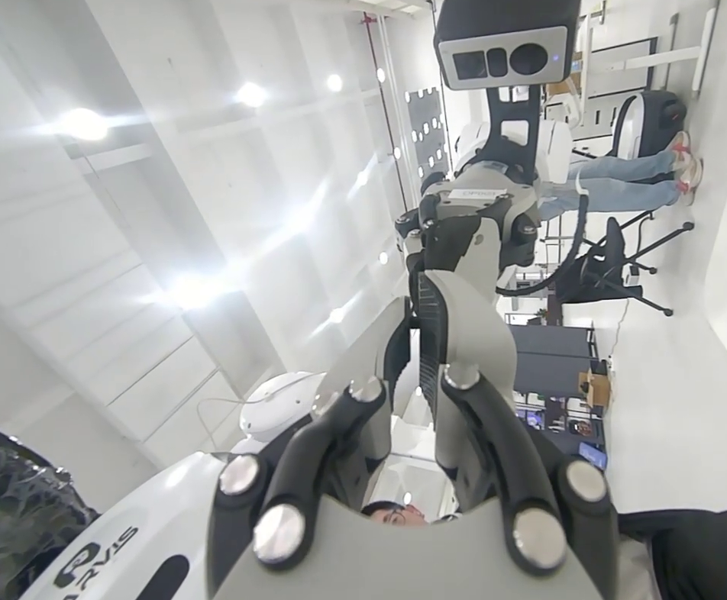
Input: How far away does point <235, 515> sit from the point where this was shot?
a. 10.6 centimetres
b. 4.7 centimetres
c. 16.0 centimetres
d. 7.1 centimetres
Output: d.
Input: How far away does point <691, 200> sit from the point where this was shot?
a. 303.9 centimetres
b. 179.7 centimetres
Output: b.
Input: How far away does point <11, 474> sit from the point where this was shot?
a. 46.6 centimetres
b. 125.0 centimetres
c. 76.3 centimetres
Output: a.
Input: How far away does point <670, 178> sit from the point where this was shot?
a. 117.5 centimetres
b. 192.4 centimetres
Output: b.
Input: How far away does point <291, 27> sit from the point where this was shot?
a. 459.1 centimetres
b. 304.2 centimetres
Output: a.
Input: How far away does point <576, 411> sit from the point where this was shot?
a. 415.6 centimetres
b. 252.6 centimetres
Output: a.
